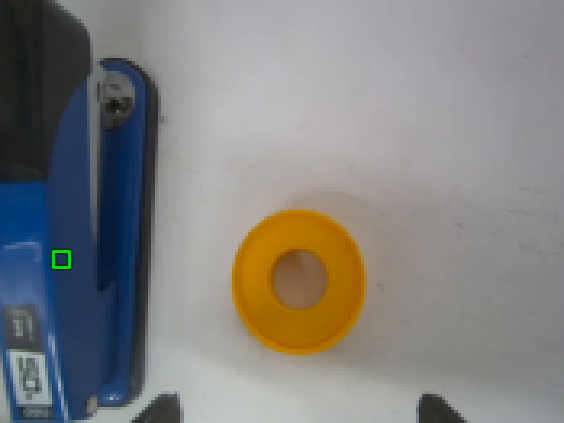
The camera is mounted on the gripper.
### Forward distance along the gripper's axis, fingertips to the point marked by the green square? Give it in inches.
Approximately 0.9 inches.

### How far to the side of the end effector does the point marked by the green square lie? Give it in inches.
Estimate: 3.2 inches left.

